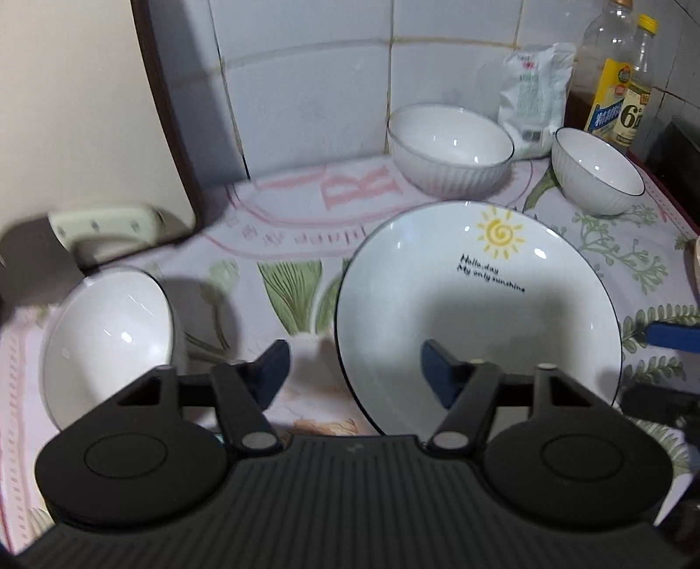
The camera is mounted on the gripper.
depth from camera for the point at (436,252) 9.4 inches
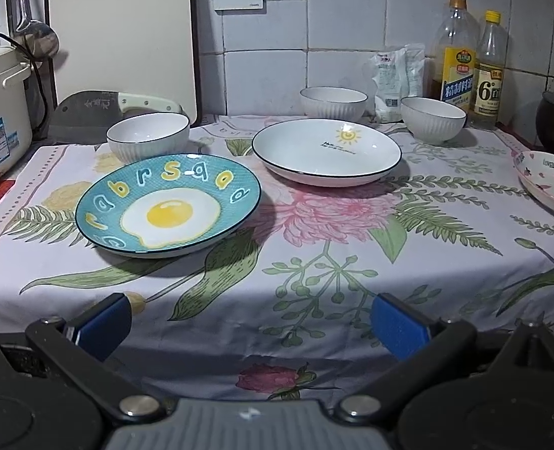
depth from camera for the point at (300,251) 14.2 inches
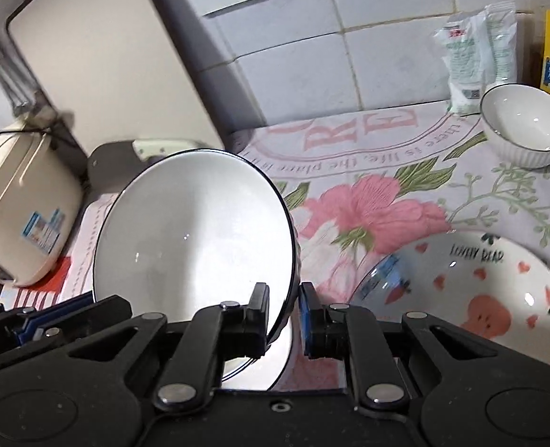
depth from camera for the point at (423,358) 2.8 inches
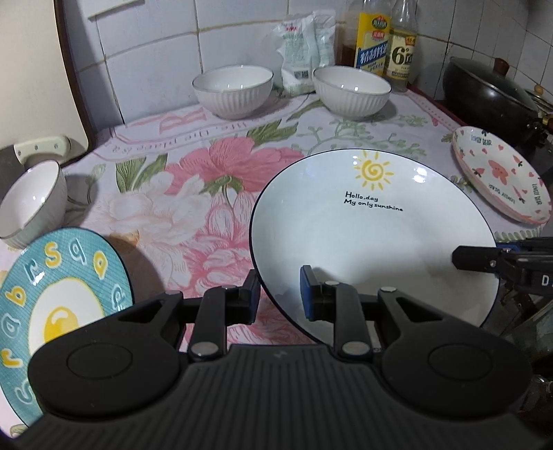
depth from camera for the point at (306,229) 7.7 inches
